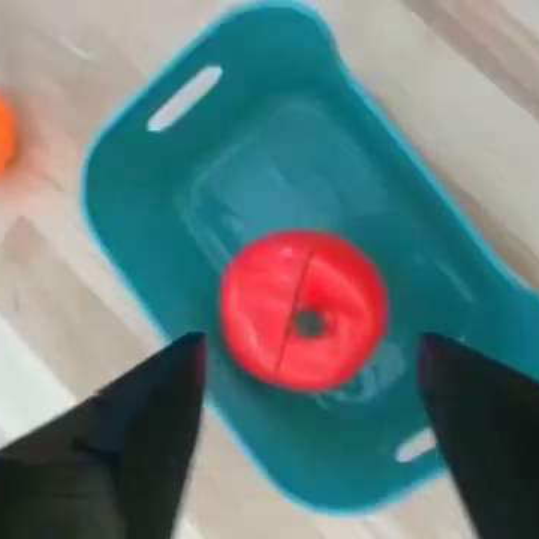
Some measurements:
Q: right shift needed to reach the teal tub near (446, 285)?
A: yes
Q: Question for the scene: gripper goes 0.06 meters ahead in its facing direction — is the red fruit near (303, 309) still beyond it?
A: no
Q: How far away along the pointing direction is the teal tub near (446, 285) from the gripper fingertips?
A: 0.083 meters
